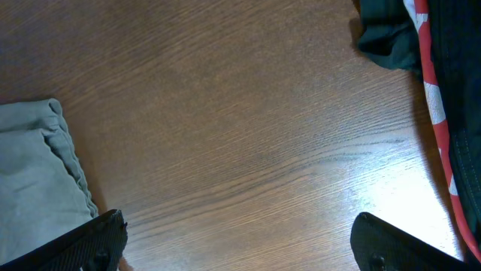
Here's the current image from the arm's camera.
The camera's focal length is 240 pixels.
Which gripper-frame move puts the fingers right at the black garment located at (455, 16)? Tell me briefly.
0.171 m to the right, 0.077 m up and 0.144 m forward.
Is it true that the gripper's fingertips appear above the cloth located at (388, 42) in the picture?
No.
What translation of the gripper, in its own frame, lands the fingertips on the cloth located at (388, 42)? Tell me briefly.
0.138 m to the right, 0.056 m up and 0.168 m forward.
